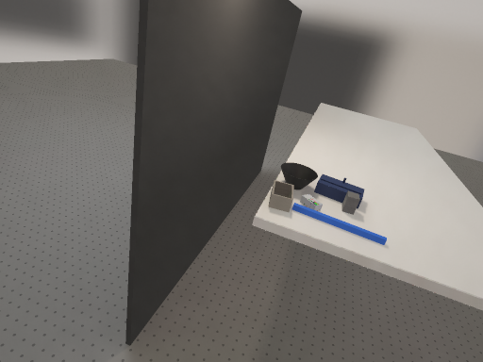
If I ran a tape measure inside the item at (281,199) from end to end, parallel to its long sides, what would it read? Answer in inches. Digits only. 3
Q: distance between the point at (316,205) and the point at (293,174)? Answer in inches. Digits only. 7
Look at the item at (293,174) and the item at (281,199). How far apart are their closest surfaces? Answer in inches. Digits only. 1
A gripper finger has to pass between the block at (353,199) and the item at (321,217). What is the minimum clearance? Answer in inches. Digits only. 3
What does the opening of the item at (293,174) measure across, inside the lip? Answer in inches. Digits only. 4
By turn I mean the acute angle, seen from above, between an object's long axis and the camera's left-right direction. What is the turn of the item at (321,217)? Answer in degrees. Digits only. 23
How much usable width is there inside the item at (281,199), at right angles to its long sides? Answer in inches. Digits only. 2
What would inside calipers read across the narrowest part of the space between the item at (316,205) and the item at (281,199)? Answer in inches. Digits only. 1
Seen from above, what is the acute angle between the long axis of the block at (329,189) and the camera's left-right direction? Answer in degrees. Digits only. 25
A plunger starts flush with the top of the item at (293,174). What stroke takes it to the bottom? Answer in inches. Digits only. 2
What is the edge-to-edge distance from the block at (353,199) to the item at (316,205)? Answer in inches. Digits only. 3
